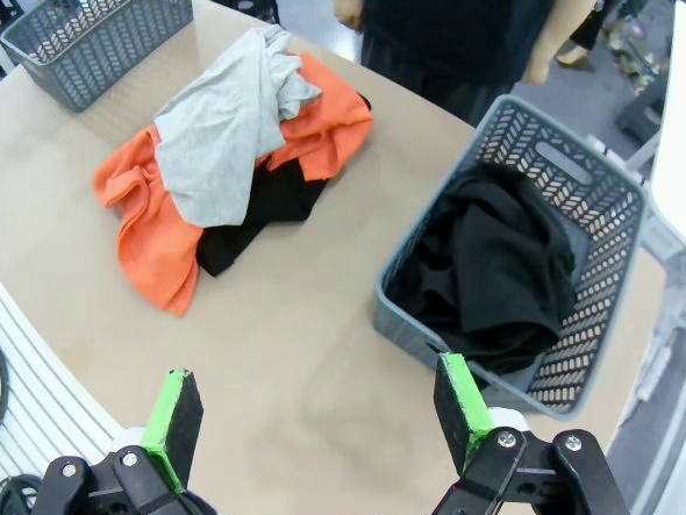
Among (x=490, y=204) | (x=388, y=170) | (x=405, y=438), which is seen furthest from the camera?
(x=388, y=170)

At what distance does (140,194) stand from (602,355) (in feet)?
1.71

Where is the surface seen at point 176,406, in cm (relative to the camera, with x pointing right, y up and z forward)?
(-4.8, -4.3, 11.0)

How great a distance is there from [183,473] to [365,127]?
1.524ft

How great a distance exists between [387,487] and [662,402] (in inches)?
61.75

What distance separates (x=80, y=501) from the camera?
7.3 centimetres

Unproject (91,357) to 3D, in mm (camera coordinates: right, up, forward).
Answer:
(-297, -118, 430)

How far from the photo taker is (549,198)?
53.0 cm

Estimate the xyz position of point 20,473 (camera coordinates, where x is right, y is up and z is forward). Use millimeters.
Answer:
(-527, -353, 478)

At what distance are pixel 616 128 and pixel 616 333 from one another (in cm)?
187.1

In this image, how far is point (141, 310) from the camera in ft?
1.50

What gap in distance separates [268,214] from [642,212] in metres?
0.44

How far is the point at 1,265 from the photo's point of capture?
46.3cm

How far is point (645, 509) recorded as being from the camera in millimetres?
1117

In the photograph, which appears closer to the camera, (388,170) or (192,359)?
(192,359)

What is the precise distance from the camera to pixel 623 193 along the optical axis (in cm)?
43.7

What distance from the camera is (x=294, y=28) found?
6.249 feet

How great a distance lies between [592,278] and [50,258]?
2.284ft

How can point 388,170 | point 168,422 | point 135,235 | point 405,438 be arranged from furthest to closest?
1. point 388,170
2. point 135,235
3. point 405,438
4. point 168,422

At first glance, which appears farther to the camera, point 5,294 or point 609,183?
point 5,294

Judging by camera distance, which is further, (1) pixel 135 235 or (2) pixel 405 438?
(1) pixel 135 235

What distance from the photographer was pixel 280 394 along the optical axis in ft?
1.42

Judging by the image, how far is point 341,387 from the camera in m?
0.44
